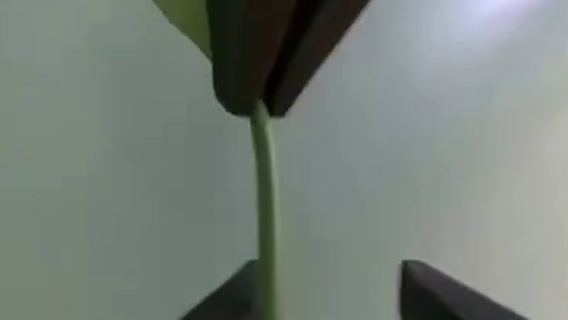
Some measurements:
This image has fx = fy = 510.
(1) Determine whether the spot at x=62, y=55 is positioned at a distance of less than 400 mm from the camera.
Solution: yep
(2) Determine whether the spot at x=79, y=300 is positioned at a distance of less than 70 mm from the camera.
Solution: nope
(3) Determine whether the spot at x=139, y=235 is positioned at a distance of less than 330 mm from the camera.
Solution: yep
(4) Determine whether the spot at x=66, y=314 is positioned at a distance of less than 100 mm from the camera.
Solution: nope
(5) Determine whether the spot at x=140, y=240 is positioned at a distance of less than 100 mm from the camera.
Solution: nope
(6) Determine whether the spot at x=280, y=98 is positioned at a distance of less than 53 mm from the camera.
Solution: nope
